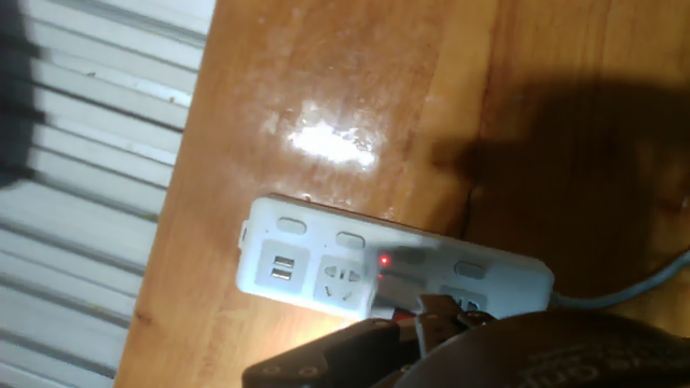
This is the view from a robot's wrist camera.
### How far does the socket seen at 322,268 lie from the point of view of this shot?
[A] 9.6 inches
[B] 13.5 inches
[B] 13.5 inches

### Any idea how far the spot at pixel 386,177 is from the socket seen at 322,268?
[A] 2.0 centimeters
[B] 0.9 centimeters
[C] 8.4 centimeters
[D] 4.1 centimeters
[C] 8.4 centimeters

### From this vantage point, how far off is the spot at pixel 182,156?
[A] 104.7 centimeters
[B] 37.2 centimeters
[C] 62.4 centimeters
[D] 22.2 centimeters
[B] 37.2 centimeters

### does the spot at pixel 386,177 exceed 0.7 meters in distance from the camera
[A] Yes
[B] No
[B] No

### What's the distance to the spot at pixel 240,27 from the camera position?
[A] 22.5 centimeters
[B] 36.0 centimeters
[B] 36.0 centimeters

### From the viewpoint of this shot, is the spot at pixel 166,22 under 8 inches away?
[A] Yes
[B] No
[B] No

